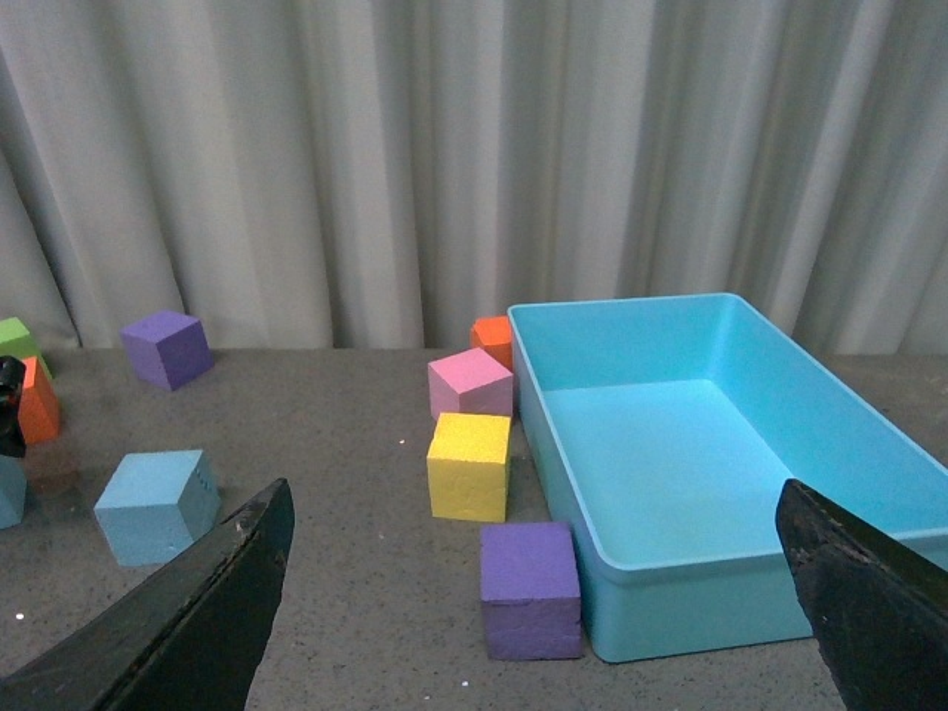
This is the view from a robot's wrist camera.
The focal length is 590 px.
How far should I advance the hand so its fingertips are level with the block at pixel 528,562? 7 in
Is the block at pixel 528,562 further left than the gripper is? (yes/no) no
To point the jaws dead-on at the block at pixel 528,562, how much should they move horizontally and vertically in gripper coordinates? right 1 in and down 9 in
